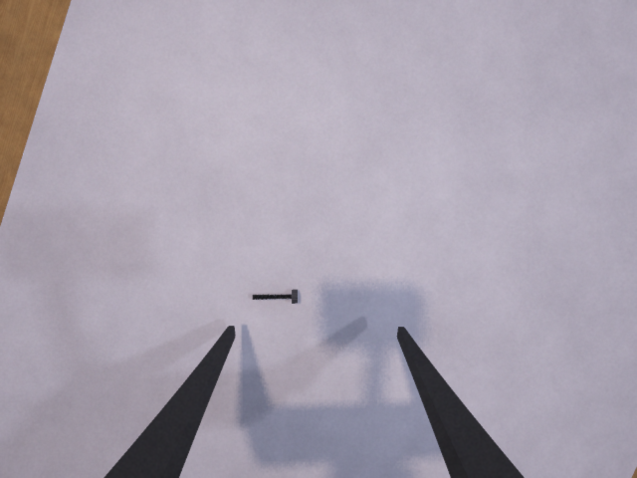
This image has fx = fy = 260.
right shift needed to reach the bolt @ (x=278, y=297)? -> no
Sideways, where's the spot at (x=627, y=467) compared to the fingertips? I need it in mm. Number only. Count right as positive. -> 281
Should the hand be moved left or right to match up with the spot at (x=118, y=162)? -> left
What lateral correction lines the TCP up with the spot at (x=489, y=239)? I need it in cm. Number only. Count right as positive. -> 13.3
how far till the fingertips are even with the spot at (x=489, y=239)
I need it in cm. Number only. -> 4.9
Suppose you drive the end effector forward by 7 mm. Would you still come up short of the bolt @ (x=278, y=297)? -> yes
